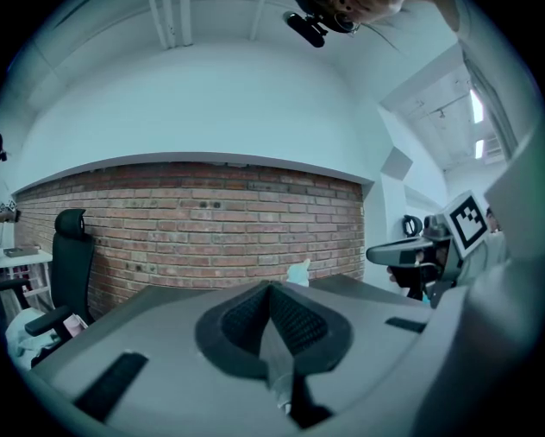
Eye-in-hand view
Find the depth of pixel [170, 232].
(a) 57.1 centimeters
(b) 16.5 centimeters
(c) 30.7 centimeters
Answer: a
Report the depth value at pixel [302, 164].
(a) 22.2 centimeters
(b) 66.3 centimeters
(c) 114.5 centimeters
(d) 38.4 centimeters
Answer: b
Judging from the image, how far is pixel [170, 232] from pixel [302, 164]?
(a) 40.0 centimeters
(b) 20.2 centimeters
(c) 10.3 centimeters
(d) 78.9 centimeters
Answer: d
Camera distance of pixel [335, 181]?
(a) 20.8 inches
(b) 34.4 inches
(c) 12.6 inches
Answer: b
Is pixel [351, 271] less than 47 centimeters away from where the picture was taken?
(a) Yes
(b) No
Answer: b
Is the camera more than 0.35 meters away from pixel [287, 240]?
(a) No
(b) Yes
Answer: b
